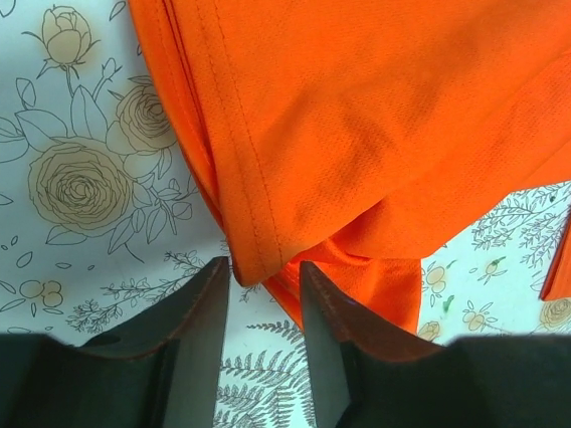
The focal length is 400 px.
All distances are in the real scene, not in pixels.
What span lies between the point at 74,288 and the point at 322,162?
0.12 m

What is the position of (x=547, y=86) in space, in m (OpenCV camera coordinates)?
(0.116, -0.056, 0.180)

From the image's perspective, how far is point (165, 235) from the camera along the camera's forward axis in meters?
0.17

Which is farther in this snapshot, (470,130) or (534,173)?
(534,173)

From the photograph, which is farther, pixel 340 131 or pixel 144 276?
pixel 144 276

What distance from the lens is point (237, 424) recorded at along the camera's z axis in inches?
9.16

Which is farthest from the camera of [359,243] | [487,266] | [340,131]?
[487,266]

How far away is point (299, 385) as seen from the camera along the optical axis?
0.291 feet

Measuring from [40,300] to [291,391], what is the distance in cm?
14.8

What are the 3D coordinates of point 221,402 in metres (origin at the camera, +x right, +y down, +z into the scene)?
(-0.015, 0.043, 0.089)

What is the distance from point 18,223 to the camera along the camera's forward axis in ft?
0.50

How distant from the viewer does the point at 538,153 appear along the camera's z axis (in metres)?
0.17

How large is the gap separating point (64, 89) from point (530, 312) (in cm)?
31.6

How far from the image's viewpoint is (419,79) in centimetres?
15.6

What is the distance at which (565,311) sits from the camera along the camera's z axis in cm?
29.9

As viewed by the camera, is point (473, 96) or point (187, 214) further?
point (187, 214)

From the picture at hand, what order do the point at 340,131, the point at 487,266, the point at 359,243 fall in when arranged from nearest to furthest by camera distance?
the point at 340,131 < the point at 359,243 < the point at 487,266

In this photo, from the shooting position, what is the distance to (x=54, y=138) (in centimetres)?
14.7

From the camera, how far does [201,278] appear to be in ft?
0.38

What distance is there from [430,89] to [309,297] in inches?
3.88

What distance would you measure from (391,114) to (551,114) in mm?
82

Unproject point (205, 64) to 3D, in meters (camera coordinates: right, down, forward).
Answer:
(-0.029, -0.055, 0.144)

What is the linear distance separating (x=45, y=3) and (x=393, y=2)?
5.12 inches
